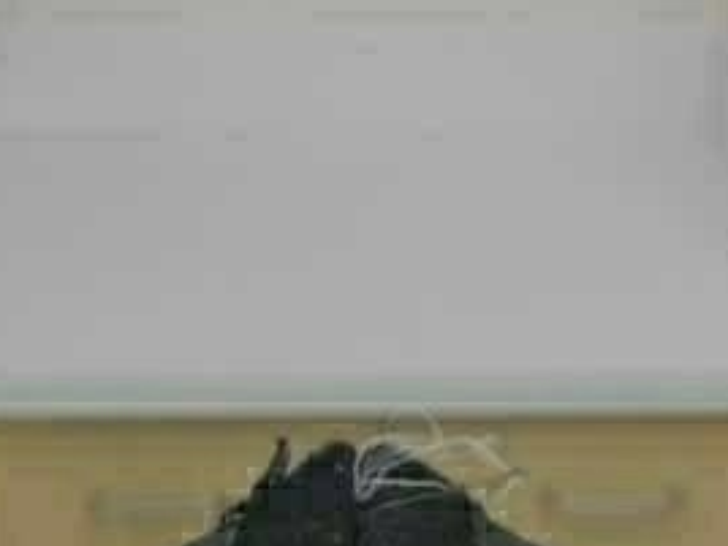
In this image, the depth of point (457, 321) is roughly 1.3m.
From the camera's viewpoint, the closer of point (131, 460) and point (273, 9) is point (131, 460).
Point (14, 340) appears at a camera distance of 1.3m.
Between point (202, 408) and point (438, 4), the one closer to the camera is point (202, 408).
The scene depth at point (273, 343) is 1.3m.
